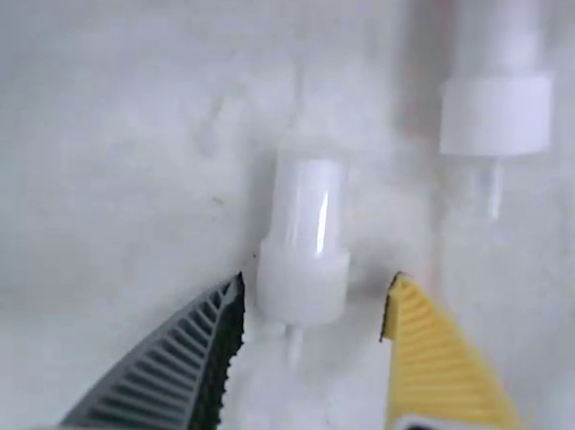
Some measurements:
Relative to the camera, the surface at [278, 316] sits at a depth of 5 inches.
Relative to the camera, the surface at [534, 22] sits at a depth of 5 inches.
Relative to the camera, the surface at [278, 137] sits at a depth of 5 inches.
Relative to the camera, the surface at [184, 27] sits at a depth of 5 inches.
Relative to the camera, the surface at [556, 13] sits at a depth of 5 inches.
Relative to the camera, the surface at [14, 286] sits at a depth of 5 inches.
